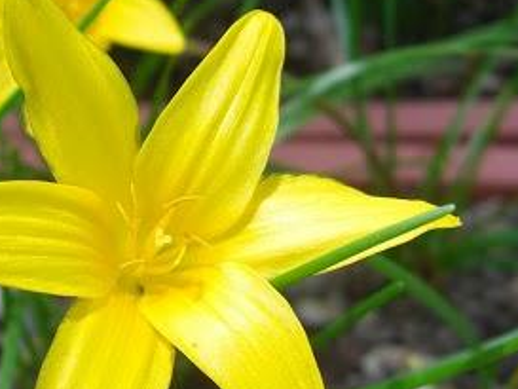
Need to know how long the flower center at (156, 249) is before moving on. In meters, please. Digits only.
0.011

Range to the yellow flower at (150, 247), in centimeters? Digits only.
18.9

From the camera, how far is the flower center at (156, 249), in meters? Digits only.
0.189

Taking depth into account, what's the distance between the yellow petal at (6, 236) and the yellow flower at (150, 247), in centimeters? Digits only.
1.9

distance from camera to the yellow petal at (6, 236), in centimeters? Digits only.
17.5

